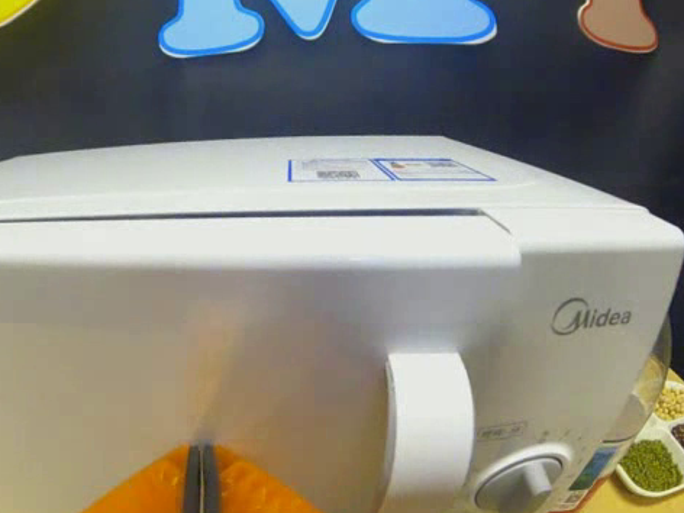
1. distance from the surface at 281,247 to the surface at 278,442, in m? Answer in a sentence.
In the real scene, the surface at 281,247 and the surface at 278,442 are separated by 0.071 m, point to point.
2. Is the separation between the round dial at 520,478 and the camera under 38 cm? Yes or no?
Yes
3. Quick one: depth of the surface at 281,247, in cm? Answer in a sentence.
From the lens, the surface at 281,247 is about 10.9 cm away.
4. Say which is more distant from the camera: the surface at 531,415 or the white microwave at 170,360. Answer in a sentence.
Between the surface at 531,415 and the white microwave at 170,360, the more distant from the lens is the surface at 531,415.
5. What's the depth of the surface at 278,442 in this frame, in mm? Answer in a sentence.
The camera sees the surface at 278,442 at a depth of 132 mm.
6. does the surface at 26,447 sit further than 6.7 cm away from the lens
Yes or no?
Yes
